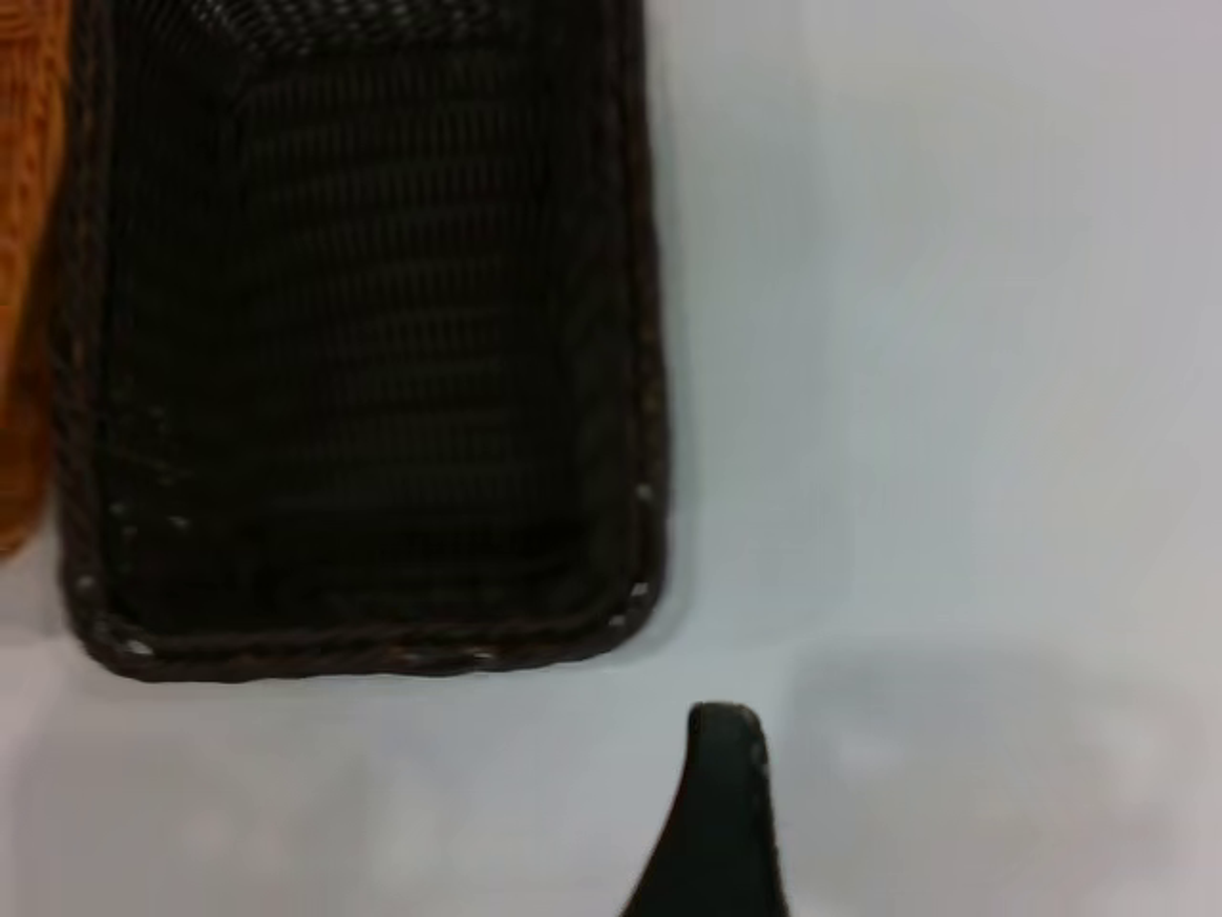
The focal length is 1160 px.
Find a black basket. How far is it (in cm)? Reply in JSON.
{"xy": [363, 344], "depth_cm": 49.3}
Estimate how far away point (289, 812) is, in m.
0.464
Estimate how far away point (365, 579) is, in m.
0.475
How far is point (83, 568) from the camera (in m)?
0.391
